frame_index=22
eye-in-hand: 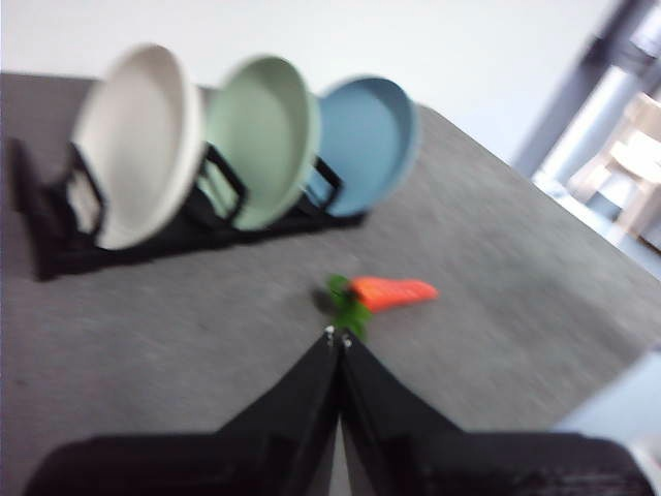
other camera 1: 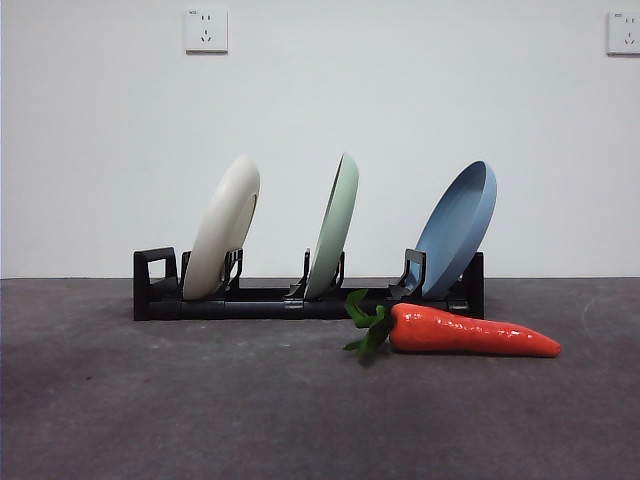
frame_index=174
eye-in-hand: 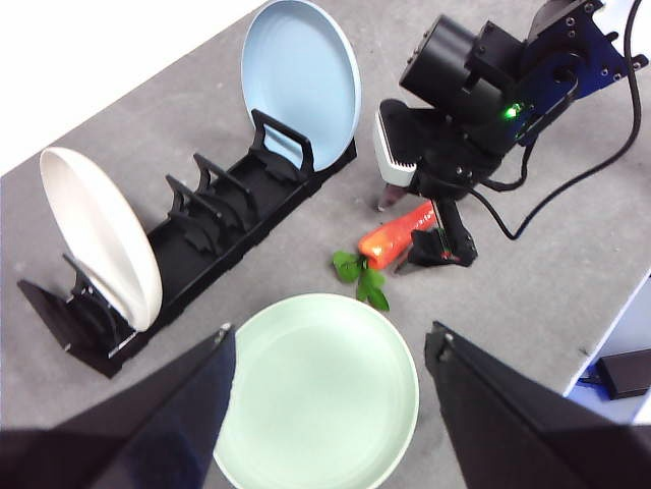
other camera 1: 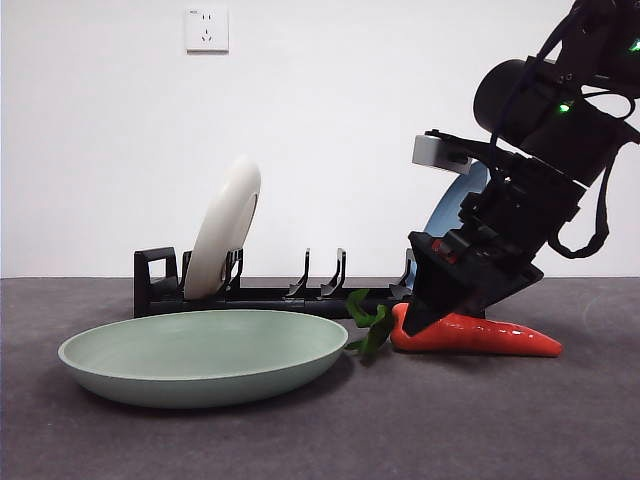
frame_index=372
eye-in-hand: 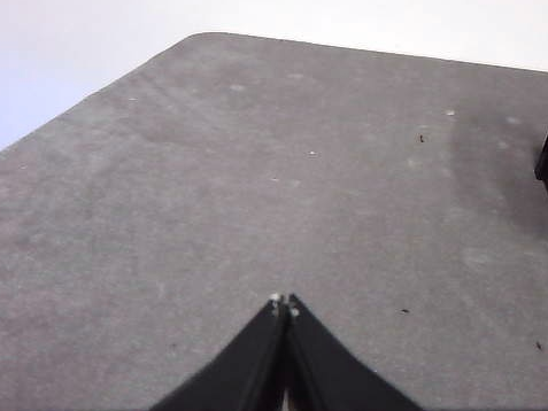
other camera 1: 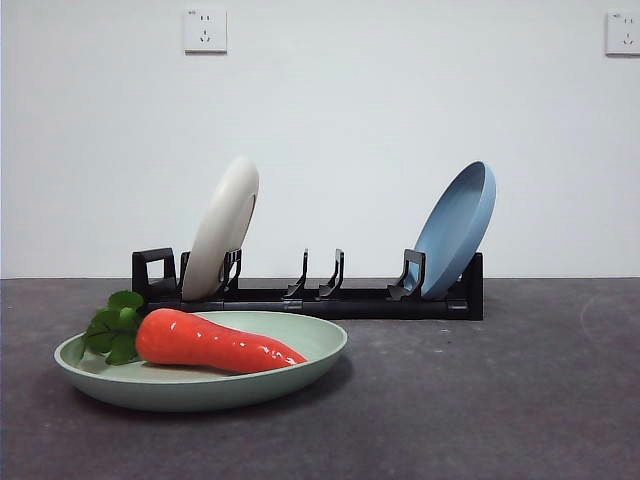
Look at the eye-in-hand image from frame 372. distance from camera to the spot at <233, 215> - 15.2 in
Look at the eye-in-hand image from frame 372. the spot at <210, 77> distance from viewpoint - 24.9 in
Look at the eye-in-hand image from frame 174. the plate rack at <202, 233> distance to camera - 22.4 in
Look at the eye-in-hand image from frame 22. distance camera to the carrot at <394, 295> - 21.2 in
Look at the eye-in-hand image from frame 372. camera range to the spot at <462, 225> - 15.2 in
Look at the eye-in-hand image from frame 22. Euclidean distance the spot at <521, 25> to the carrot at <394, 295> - 41.0 in
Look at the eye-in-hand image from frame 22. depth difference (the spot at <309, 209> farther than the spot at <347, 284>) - 4.7 in
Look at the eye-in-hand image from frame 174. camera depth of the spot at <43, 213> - 26.2 in
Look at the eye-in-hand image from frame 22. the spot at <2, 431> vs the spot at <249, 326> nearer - the spot at <2, 431>
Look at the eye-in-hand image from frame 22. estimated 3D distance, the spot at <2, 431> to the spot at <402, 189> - 25.6 in
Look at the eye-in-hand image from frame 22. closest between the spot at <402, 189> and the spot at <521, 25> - the spot at <402, 189>
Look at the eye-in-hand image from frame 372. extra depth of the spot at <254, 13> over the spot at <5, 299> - 17.4 in
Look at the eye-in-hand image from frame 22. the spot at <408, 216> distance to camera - 29.6 in
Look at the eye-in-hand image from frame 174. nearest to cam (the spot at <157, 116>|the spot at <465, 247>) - the spot at <465, 247>
